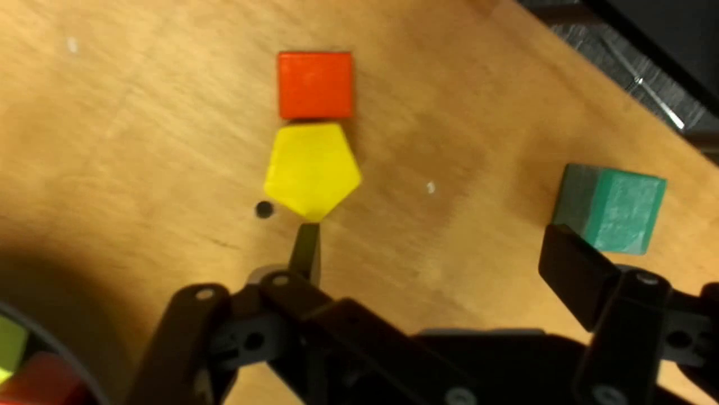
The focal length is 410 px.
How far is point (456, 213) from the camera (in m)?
0.221
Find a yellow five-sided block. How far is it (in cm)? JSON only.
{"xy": [312, 172], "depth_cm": 16.5}
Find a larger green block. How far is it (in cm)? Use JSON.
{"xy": [626, 210], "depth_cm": 20.3}
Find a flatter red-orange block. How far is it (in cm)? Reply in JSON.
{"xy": [316, 85], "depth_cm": 18.1}
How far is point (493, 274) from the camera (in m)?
0.231
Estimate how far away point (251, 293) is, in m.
0.114
